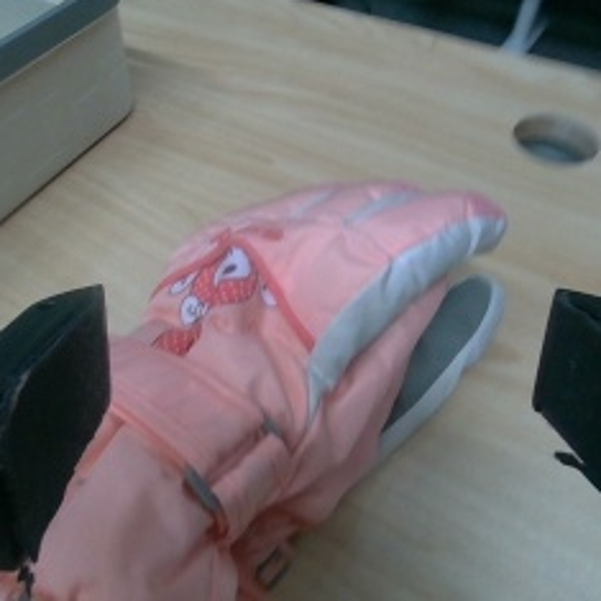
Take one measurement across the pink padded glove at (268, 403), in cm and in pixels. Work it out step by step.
Real size: about 9.1 cm
Edge pixels: (153, 296), (353, 483)
Apparent size = sqrt((353 - 153)^2 + (483 - 296)^2) = 274 px
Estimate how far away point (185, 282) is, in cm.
18.8
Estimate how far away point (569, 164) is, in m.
0.325
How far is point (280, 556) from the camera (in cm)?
18.5
